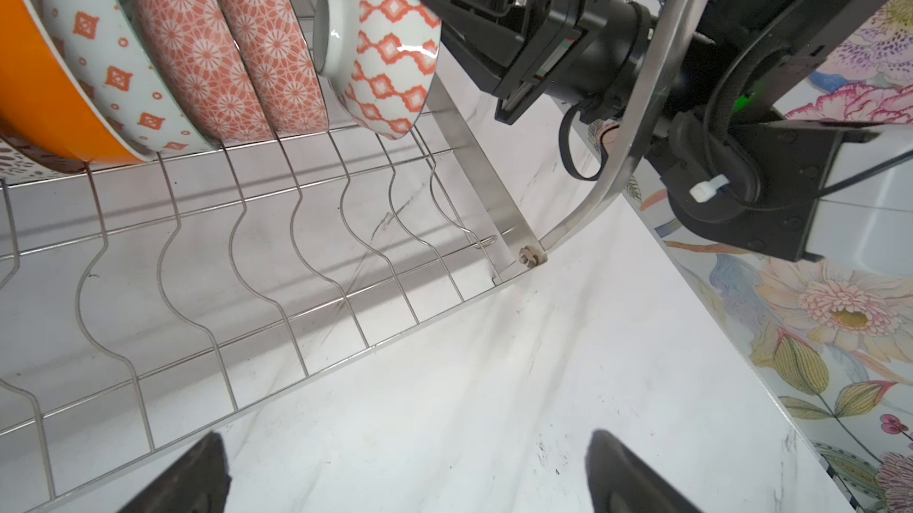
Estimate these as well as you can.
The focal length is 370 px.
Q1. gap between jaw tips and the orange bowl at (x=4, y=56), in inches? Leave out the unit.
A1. 8.2

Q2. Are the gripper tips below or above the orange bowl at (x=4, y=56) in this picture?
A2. Below

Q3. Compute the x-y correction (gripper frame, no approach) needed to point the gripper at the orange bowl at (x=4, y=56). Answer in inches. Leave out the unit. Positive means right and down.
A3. (-6.3, -3.3)

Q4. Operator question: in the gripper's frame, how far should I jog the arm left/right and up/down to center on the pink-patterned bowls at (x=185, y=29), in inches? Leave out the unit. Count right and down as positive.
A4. (-4.0, -3.7)

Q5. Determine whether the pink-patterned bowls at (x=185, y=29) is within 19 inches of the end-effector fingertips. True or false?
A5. True

